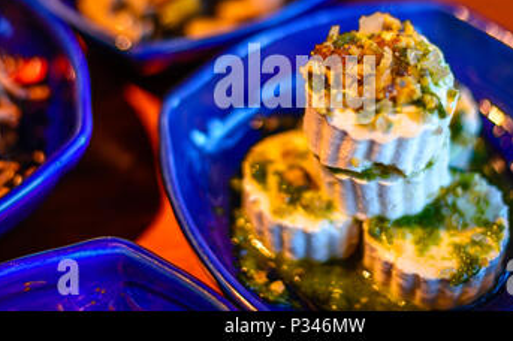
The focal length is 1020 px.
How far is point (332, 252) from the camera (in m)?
0.27
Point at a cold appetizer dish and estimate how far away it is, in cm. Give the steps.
Location: (374, 184)
Edge pixels: (344, 307), (413, 29)
Apparent span = √((413 − 344)² + (307 − 29)²) = 286 px
Real span ≈ 7.3 cm
Distance from the camera = focal length × real span ÷ apparent span = 1020 × 7.3 ÷ 286 = 26.0 cm
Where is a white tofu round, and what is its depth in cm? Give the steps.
Location: (443, 247)
Edge pixels: (379, 281), (507, 211)
Apparent span = √((507 − 379)² + (281 − 211)²) = 146 px
Real span ≈ 3.7 cm
Distance from the camera = focal length × real span ÷ apparent span = 1020 × 3.7 ÷ 146 = 25.8 cm
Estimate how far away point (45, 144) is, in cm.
29.7
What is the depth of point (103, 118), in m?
0.32
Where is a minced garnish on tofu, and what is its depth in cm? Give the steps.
Location: (391, 66)
Edge pixels: (314, 48), (452, 83)
Apparent span = √((452 − 314)² + (83 − 48)²) = 142 px
Real span ≈ 3.4 cm
Distance from the camera = focal length × real span ÷ apparent span = 1020 × 3.4 ÷ 142 = 24.4 cm
